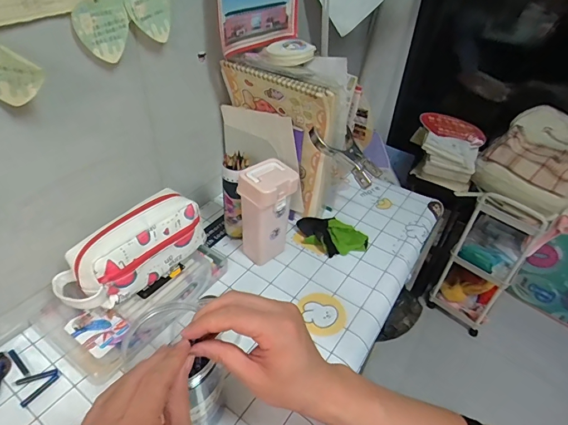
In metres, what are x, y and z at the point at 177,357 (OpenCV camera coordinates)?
(-0.087, 0.119, 0.306)

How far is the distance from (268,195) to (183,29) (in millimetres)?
277

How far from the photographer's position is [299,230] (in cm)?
73.8

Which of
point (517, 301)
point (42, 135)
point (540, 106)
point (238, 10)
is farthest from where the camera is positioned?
point (517, 301)

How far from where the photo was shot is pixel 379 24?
130.6cm

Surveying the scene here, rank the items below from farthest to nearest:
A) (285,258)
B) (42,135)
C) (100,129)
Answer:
(285,258) → (100,129) → (42,135)

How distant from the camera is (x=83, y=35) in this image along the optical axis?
0.433 metres

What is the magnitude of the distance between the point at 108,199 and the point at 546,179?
47.41 inches

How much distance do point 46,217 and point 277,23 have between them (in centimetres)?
50.3

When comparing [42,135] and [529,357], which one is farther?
[529,357]

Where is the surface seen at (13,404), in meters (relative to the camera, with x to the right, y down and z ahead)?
(-0.337, 0.238, 0.463)

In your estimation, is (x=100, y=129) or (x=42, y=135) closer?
(x=42, y=135)

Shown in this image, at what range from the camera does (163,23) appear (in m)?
0.510

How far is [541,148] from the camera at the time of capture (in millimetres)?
1227

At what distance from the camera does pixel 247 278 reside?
64.6cm

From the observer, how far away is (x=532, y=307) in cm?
161.7

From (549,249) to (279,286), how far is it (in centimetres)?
135.2

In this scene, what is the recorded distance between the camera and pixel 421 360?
150.1 cm

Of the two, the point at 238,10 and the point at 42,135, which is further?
the point at 238,10

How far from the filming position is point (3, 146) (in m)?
0.420

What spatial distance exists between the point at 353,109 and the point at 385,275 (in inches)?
12.95

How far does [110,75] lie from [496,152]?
115.5 centimetres

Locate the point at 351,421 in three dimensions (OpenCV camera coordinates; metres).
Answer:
(0.061, 0.189, 0.336)
